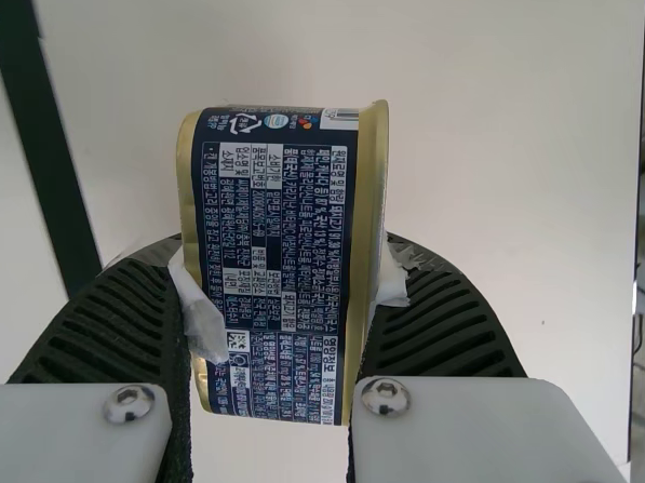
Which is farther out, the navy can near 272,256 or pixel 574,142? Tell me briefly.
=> Pixel 574,142 is further away.
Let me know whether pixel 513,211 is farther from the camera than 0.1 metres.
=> Yes.
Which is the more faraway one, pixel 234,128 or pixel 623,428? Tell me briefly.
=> That's pixel 623,428.
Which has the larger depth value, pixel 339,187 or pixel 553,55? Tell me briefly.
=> I'd go with pixel 553,55.
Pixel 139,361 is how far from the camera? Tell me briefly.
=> Pixel 139,361 sits about 0.075 metres away.
